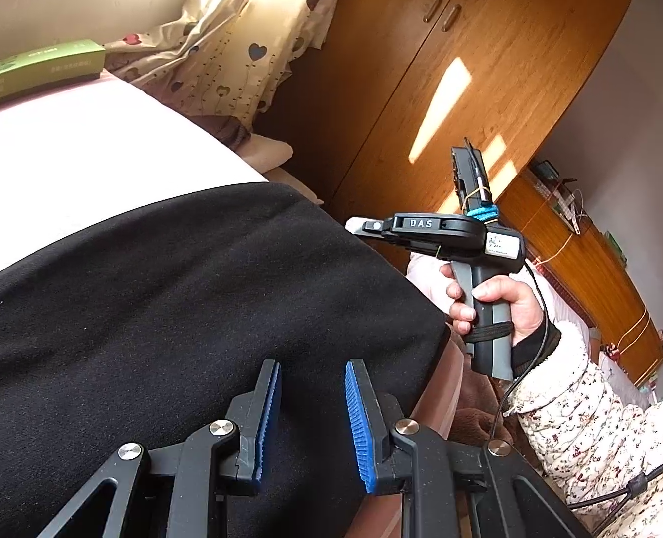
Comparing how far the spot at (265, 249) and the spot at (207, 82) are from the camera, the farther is the spot at (207, 82).
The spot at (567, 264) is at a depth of 99 cm.
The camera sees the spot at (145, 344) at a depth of 11 cm.
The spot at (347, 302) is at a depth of 18 cm.
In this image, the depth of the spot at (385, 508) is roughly 11 cm.
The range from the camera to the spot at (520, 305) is 24 cm.
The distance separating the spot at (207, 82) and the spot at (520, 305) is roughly 83 cm.
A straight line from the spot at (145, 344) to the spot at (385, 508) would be 13 cm long.
